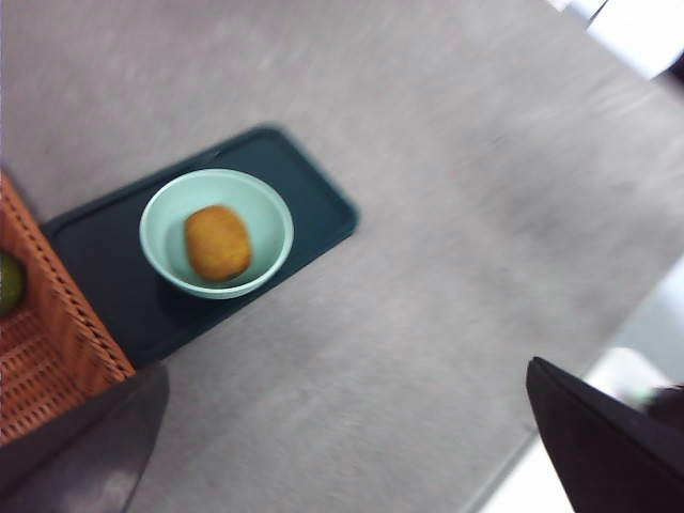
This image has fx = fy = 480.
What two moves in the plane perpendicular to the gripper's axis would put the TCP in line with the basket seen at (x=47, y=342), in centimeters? Left by 23.8 centimetres / down by 12.6 centimetres.
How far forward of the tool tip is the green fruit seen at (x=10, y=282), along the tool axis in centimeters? 22.4 centimetres.
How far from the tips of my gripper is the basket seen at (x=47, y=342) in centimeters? 35.3 centimetres.
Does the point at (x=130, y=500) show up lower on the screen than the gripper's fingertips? Yes.
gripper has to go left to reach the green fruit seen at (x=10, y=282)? Yes.
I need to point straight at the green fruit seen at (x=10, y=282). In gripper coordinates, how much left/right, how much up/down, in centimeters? Left by 25.1 centimetres / down by 7.2 centimetres.
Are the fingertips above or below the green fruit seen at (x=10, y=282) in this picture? Below.
